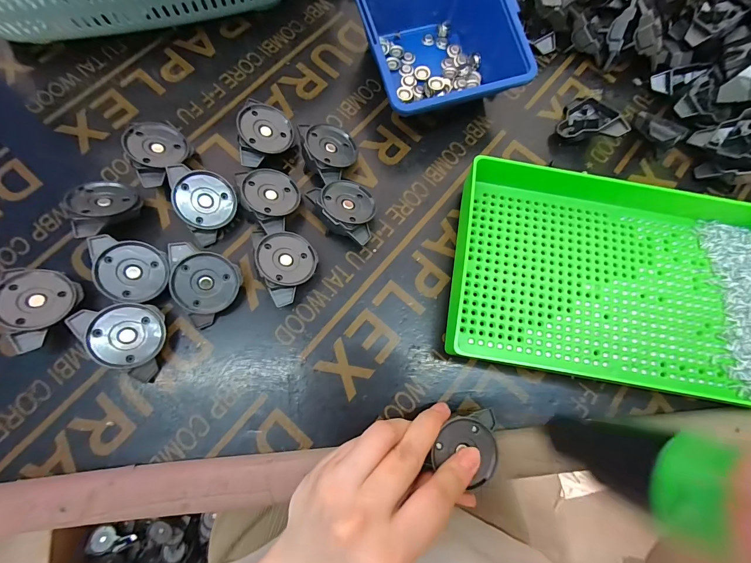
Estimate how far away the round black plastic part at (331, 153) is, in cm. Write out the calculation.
Edges: (327, 124), (327, 184)
True size: about 4.9 cm
Apparent size = 184 - 124 = 60 px
Focal length: about 330 px
Depth = focal length * true size / apparent size = 330 * 4.9 / 60 = 27.0 cm
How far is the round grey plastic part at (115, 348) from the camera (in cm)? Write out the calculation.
Edges: (65, 323), (165, 323)
True size: about 6.8 cm
Apparent size = 165 - 65 = 100 px
Depth = focal length * true size / apparent size = 330 * 6.8 / 100 = 22.4 cm
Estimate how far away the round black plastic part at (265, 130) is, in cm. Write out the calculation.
Edges: (252, 99), (252, 168)
True size: about 5.6 cm
Apparent size = 168 - 99 = 69 px
Depth = focal length * true size / apparent size = 330 * 5.6 / 69 = 26.8 cm
